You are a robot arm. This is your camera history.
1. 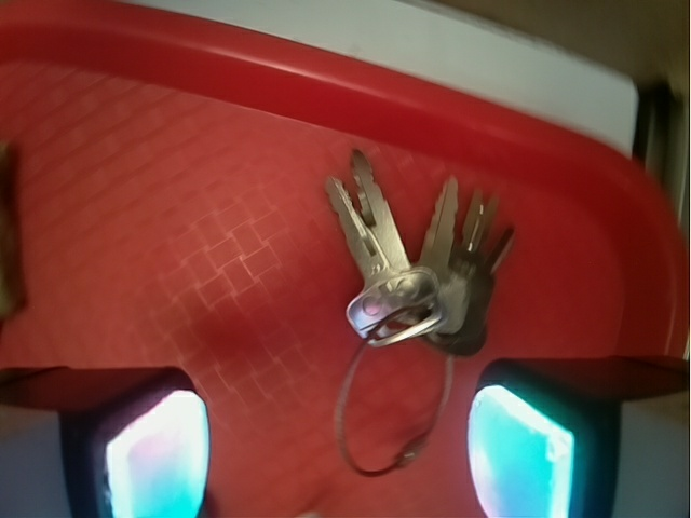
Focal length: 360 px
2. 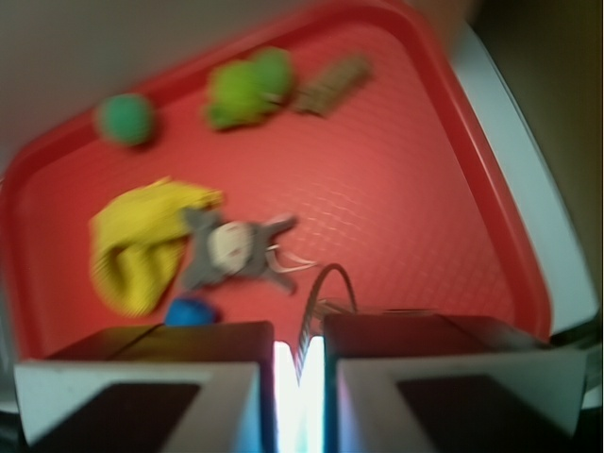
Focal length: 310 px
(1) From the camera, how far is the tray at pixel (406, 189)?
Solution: 9.1 in
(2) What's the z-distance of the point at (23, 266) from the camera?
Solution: 11.0 in
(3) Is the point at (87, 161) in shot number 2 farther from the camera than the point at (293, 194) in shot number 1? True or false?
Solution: True
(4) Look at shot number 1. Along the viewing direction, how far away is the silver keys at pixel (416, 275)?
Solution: 4.6 in
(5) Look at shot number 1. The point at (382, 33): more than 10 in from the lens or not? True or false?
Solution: False
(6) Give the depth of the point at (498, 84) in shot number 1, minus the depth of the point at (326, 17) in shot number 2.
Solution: -4.2 in
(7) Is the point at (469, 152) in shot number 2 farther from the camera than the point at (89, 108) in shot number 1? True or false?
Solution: True
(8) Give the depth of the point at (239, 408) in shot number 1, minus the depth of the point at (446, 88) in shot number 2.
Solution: -3.9 in
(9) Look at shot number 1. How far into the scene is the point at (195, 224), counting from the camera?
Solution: 4.7 in
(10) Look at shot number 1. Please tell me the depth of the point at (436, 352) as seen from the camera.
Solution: 4.9 in
